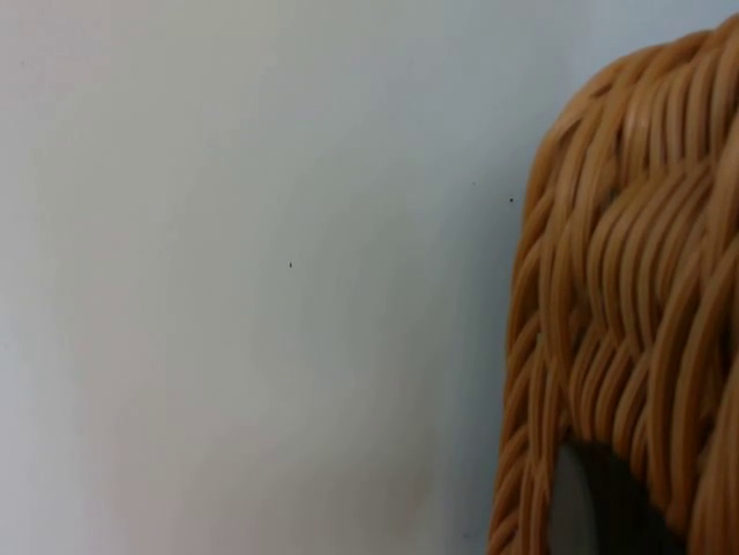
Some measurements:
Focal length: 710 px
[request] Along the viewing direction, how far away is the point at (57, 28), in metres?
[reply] 0.158 m
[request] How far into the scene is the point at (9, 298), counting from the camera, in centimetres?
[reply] 16.5 cm
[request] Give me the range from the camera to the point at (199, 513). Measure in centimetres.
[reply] 21.6 cm
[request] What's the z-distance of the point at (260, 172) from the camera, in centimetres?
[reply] 19.9 cm
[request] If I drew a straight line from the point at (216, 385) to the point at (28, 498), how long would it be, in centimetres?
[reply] 5.5 cm
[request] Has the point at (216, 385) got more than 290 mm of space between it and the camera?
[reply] no
